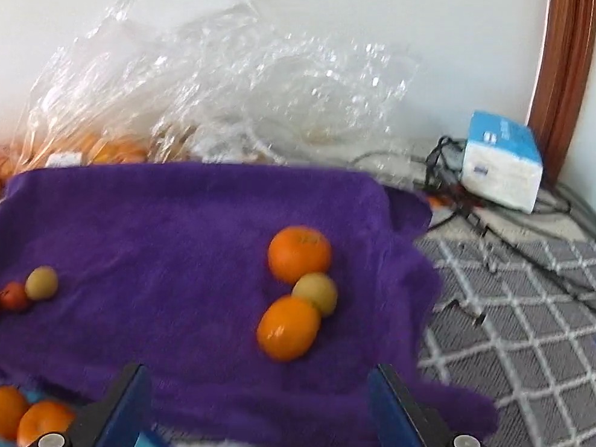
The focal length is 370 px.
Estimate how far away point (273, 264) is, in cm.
24.1
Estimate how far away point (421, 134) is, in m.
0.443
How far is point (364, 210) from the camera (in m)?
0.273
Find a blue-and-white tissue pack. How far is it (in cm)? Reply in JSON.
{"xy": [500, 157], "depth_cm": 30.0}
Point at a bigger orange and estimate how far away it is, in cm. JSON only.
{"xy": [300, 250], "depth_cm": 23.3}
